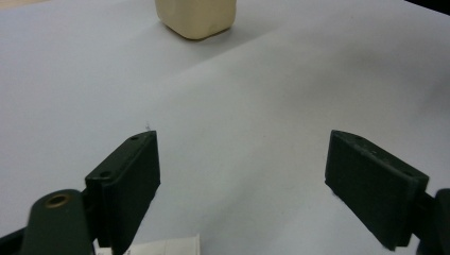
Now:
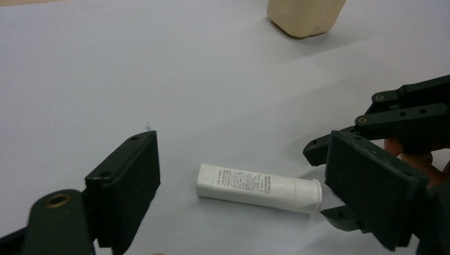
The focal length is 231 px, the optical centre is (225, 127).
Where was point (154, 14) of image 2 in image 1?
[11, 37]
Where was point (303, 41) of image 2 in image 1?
[203, 43]
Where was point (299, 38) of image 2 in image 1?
[199, 40]
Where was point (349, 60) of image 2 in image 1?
[256, 55]
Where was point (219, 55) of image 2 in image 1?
[96, 78]
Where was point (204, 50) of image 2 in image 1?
[76, 74]
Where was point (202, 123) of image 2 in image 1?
[61, 179]
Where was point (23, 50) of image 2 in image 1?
out of view
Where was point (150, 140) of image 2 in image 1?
on the gripper
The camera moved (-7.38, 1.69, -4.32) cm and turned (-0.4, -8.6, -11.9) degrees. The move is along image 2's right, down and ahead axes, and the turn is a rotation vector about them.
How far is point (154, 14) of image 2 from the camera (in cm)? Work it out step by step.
In image 1: (11, 37)
Lens distortion: small
With the camera's turn undone = (11, 37) rotated by (0.4, 8.6, 11.9) degrees = (87, 10)
Shift in x = 87 - 154 = -67 px
Pixels from centre = 87 - 225 = -138 px
Depth = (focal length · move right - pixels from centre · move ahead) / shift = (231 · (-7.38) - (-138) · (-4.32)) / (-67) = (-1704.78 - 596.16) / (-67) = -2300.94 / (-67) = 34.3 cm
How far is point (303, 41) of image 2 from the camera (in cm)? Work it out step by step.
In image 1: (203, 43)
Lens distortion: small
With the camera's turn undone = (203, 43) rotated by (0.4, 8.6, 11.9) degrees = (256, 42)
Shift in x = 256 - 303 = -47 px
Pixels from centre = 256 - 225 = 31 px
Depth = (focal length · move right - pixels from centre · move ahead) / shift = (231 · (-7.38) - 31 · (-4.32)) / (-47) = (-1704.78 - (-133.92)) / (-47) = -1570.86 / (-47) = 33.4 cm
